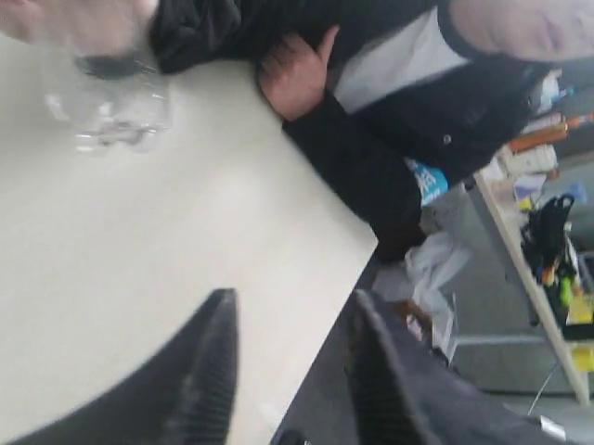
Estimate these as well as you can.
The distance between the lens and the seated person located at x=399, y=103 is 0.652 m.
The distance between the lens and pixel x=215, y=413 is 0.109 m.
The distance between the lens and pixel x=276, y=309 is 0.556 m.
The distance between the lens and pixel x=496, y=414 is 0.067 m.
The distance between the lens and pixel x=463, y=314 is 2.091 m.
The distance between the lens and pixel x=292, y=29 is 0.577 m.
